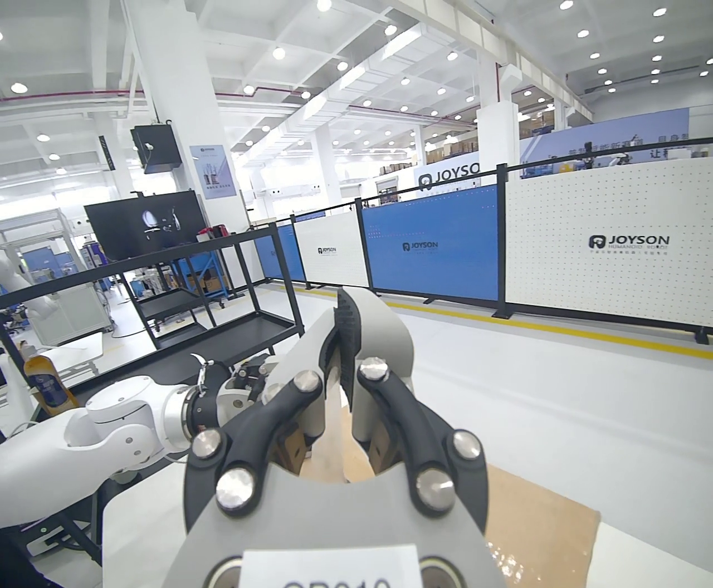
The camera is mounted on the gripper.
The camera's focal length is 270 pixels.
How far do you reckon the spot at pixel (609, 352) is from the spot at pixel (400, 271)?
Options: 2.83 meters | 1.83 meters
1.83 meters
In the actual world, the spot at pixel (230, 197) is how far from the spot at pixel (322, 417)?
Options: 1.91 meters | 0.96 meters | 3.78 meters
3.78 meters
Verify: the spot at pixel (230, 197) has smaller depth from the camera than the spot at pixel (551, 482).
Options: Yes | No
No
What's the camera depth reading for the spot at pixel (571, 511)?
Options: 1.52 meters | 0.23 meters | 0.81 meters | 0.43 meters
0.23 meters
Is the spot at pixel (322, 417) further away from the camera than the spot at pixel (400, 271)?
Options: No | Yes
No
